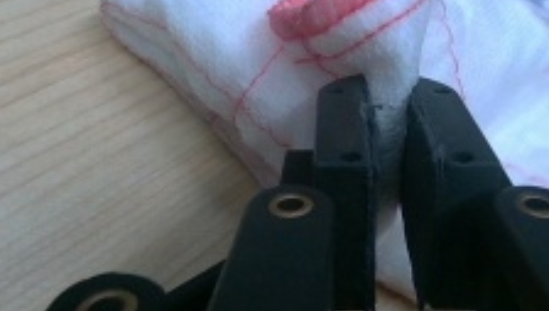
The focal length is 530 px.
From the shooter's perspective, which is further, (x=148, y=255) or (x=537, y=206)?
(x=148, y=255)

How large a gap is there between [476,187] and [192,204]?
67 millimetres

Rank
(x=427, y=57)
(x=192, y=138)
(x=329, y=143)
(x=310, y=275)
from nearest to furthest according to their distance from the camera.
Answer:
(x=310, y=275) → (x=329, y=143) → (x=427, y=57) → (x=192, y=138)

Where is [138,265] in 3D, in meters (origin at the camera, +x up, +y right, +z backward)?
(-0.022, -0.027, -0.113)

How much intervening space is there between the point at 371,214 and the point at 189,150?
60 millimetres

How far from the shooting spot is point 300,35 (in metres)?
0.096

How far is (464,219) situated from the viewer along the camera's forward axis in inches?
2.88

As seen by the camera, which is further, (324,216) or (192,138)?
(192,138)

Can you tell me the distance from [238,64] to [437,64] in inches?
1.63

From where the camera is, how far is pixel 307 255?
0.206 feet

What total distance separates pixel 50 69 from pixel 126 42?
0.060 ft

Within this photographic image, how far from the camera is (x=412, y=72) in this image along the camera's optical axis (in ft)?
0.316

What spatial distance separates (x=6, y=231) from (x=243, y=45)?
6.0cm

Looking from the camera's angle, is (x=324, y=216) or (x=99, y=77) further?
(x=99, y=77)

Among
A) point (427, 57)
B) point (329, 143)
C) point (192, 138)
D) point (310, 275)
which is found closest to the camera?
point (310, 275)

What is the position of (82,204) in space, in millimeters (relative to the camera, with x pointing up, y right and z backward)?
(-10, -40, -117)

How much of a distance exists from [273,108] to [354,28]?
0.021 metres

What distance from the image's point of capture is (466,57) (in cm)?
11.3

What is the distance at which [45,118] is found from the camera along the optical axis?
0.125 metres

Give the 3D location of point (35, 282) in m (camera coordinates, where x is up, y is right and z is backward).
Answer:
(-0.024, -0.045, -0.109)

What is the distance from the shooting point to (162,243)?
0.116 meters

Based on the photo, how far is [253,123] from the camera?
0.329ft

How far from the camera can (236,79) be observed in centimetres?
9.9
